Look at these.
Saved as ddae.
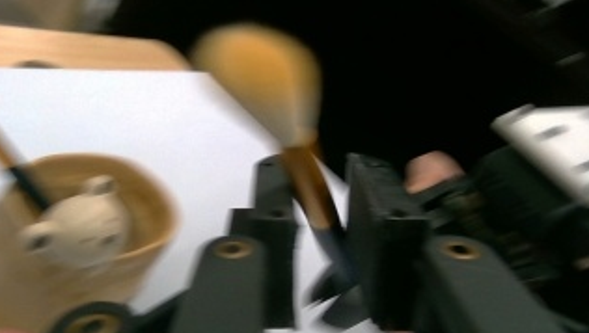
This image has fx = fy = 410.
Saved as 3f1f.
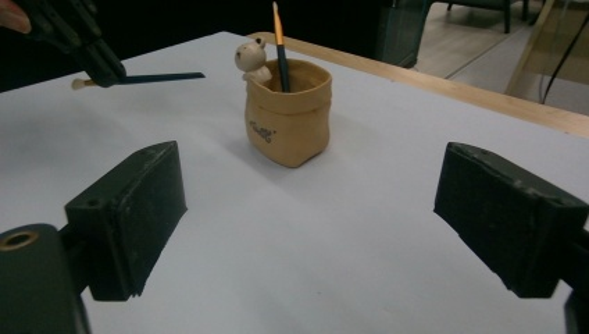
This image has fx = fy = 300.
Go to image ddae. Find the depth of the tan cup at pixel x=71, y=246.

around 13.4 cm

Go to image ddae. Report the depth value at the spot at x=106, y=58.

around 48.6 cm

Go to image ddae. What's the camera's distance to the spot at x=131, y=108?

around 39.9 cm

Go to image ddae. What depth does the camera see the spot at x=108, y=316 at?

around 5.9 cm

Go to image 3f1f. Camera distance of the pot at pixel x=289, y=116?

around 24.8 cm

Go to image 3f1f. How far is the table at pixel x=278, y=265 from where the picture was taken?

around 20.6 cm

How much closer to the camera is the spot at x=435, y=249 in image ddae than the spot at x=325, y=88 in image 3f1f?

17.5 cm

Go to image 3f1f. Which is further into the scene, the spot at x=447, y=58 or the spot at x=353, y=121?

the spot at x=447, y=58

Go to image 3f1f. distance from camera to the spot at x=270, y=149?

around 27.8 cm

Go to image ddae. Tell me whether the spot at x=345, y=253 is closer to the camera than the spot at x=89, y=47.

yes

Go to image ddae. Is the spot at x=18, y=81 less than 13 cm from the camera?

no

